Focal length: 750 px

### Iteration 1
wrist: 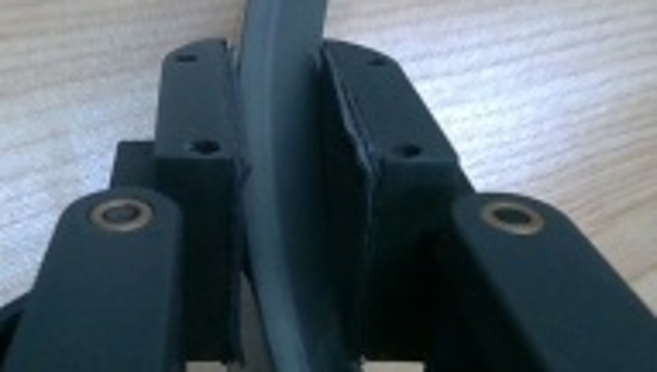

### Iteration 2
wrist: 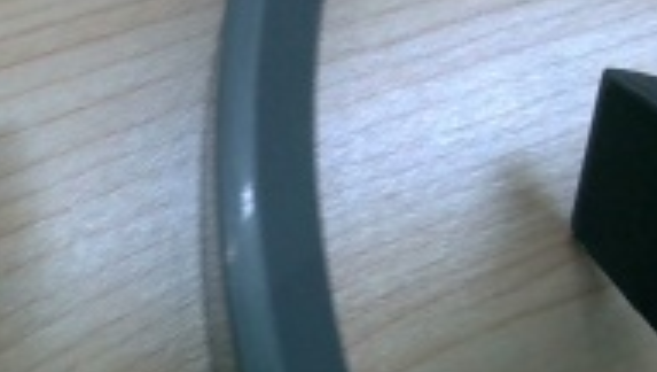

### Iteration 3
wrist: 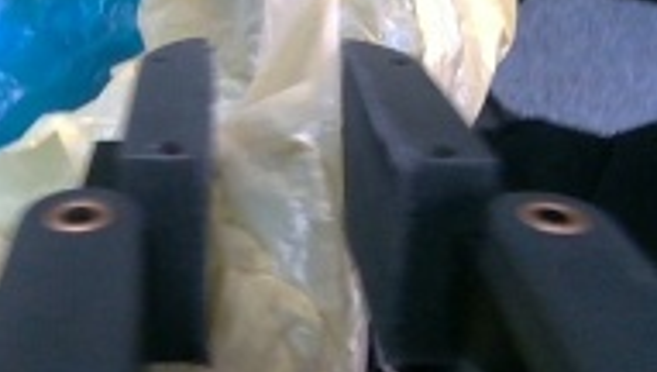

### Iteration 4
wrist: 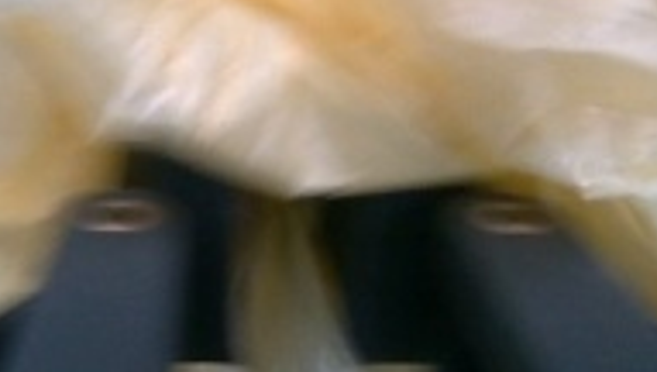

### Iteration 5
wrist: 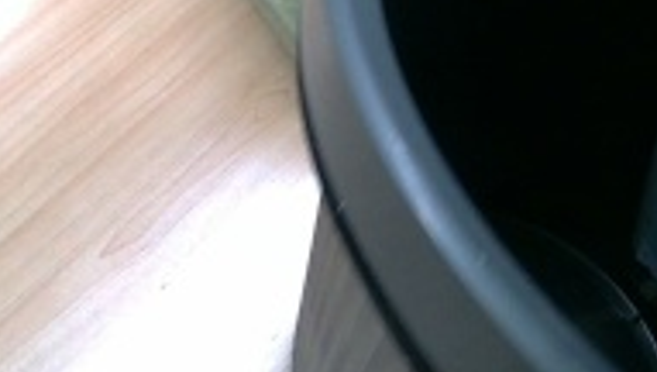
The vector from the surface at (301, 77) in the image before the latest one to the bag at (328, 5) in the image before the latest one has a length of 1 centimeter.
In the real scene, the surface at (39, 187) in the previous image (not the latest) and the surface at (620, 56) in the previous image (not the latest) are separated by 7 centimeters, point to point.
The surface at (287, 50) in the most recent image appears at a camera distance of 49 centimeters.
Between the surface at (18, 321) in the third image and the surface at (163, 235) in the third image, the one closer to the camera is the surface at (18, 321) in the third image.
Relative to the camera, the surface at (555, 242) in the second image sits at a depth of 11 centimeters.
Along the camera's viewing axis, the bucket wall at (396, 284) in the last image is 12 centimeters out.
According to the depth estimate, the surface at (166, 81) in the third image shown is 10 centimeters from the camera.
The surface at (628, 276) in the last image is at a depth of 36 centimeters.
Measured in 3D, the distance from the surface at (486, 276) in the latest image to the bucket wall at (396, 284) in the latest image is 2 centimeters.
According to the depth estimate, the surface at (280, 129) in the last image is 46 centimeters from the camera.
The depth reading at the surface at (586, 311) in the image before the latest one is 7 centimeters.
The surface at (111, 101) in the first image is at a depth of 14 centimeters.
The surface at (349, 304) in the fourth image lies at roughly 9 centimeters from the camera.
